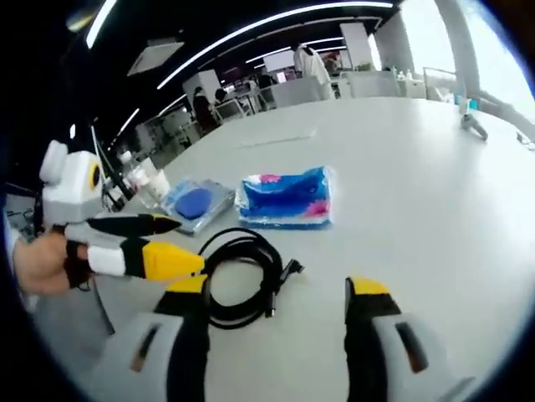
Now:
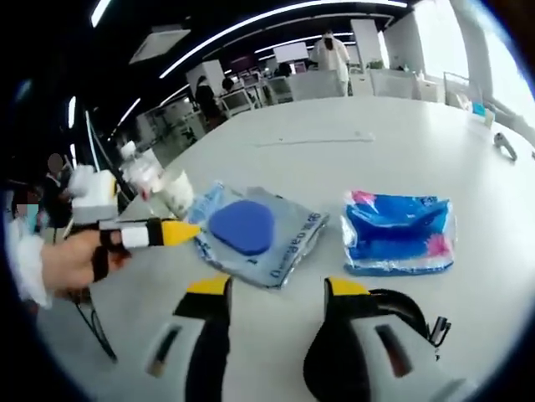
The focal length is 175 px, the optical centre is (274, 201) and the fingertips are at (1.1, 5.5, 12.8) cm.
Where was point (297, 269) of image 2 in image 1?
[213, 225]
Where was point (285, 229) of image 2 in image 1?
[214, 202]
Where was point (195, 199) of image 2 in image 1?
[169, 191]
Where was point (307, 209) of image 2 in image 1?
[229, 189]
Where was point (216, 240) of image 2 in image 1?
[176, 213]
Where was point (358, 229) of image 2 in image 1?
[250, 197]
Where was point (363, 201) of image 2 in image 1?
[267, 180]
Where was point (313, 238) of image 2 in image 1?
[223, 204]
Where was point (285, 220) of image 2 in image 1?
[217, 198]
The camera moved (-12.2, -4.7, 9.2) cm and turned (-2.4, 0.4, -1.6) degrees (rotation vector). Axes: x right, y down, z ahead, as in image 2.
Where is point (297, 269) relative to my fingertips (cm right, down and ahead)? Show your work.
Match in image 1: (213, 225)
Lens distortion: small
Corrected for the turn = (213, 225) rotated by (2.4, -0.4, 1.6) degrees = (211, 216)
Disparity in x = 211 - 297 = -86 px
Pixels from centre = 211 - 274 = -63 px
Depth = (focal length × move right - pixels from centre × move ahead) / disparity = (175 × (-12.2) - (-63) × 9.2) / (-86) = (-2135 - (-579.6)) / (-86) = -1555.4 / (-86) = 18.1 cm
Right of the camera ≈ 2.6 cm
Down from the camera ≈ 7.4 cm
Offset = (right, down, depth) - fingertips = (2.6, 7.4, 18.1) - (1.1, 5.5, 12.8) = (1.5, 1.9, 5.3) cm
Between the fingers? no
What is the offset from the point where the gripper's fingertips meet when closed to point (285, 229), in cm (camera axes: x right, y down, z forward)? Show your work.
Match in image 1: (214, 202)
Lens distortion: small
Corrected for the turn = (214, 202) rotated by (2.4, -0.4, 1.6) degrees = (213, 193)
Disparity in x = 213 - 285 = -72 px
Pixels from centre = 213 - 274 = -61 px
Depth = (focal length × move right - pixels from centre × move ahead) / disparity = (175 × (-12.2) - (-61) × 9.2) / (-72) = (-2135 - (-561.2)) / (-72) = -1573.8 / (-72) = 21.9 cm
Right of the camera = (x - centre x) × depth / focal length = (285 - 274) × 21.9 / 175 = 1.4 cm
Down from the camera = (y - centre y) × depth / focal length = (229 - 201) × 21.9 / 175 = 3.5 cm
Offset = (right, down, depth) - fingertips = (1.4, 3.5, 21.9) - (1.1, 5.5, 12.8) = (0.3, -2.0, 9.1) cm
Between the fingers? no
